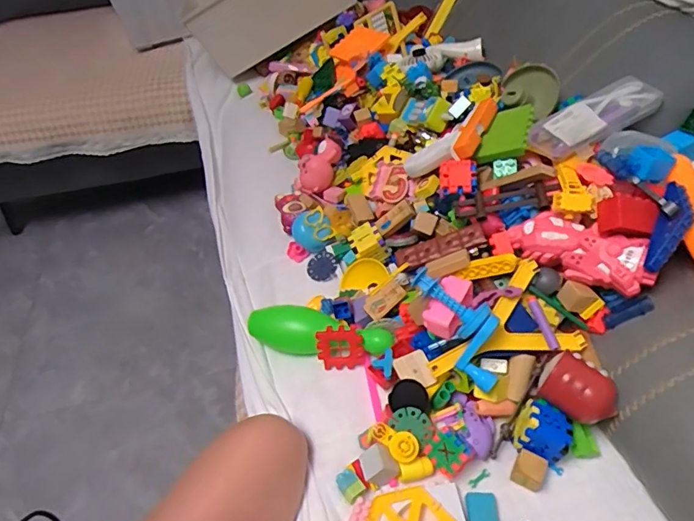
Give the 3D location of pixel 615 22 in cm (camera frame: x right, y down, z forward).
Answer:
(40.6, -35.8, 73.7)

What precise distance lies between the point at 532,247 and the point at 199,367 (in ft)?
2.763

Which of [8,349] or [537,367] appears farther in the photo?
[8,349]

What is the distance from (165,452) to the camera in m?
1.039

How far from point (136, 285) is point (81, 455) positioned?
50.6 cm

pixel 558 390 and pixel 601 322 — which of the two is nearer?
pixel 558 390

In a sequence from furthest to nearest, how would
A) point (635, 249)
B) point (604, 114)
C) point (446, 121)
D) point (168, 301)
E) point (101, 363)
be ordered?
point (168, 301), point (101, 363), point (446, 121), point (604, 114), point (635, 249)

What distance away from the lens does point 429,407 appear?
1.999ft

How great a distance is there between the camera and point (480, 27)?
3.267 feet

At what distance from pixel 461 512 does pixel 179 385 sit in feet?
2.603

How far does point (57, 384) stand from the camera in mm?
1162

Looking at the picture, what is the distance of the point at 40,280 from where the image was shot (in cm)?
145.0

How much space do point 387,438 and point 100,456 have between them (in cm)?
76.1

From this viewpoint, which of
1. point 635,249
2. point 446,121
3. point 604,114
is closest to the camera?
point 635,249

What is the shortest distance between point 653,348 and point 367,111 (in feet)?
2.010

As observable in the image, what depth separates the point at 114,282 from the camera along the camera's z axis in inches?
55.59

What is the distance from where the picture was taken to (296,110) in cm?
105.3

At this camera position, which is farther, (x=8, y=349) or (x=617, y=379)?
(x=8, y=349)

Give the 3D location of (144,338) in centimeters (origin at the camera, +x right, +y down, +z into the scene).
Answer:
(-52.2, 20.1, 125.9)

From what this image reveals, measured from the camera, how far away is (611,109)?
0.658 meters

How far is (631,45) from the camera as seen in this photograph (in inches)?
28.72

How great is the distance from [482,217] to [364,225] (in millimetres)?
181

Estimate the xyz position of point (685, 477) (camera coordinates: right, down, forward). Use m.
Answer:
(0.342, 0.219, 0.493)
